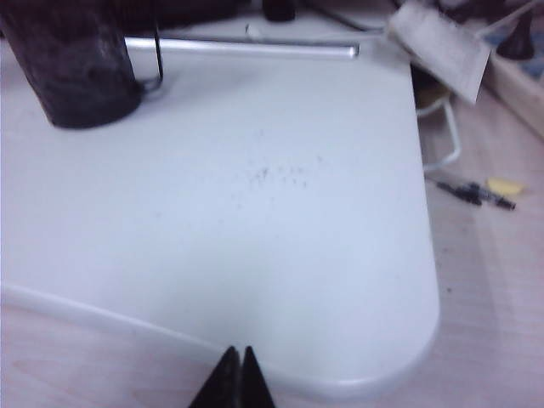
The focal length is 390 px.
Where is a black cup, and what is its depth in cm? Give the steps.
Location: (66, 42)
Opposite edges: (24, 72), (122, 36)
Size in pixels = sqrt((122 - 24)**2 + (72 - 36)**2) = 104 px
Real size ~ 7.1 cm
Depth = focal length * real size / size in pixels = 390 * 7.1 / 104 = 26.6 cm
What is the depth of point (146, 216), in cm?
21.9
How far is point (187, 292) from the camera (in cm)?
17.9
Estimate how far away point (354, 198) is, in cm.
22.4
